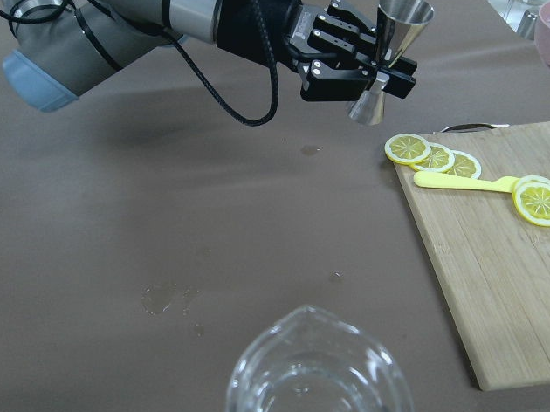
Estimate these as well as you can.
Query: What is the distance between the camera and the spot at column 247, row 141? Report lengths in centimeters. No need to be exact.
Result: 59cm.
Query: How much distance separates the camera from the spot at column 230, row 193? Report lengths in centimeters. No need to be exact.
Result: 53cm.
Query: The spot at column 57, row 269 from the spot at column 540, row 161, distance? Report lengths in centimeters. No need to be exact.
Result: 61cm.
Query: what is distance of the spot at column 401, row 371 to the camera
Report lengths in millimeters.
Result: 380mm.
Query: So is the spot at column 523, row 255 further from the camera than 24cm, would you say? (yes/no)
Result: Yes.
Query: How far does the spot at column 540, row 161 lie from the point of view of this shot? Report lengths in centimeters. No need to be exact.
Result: 52cm.
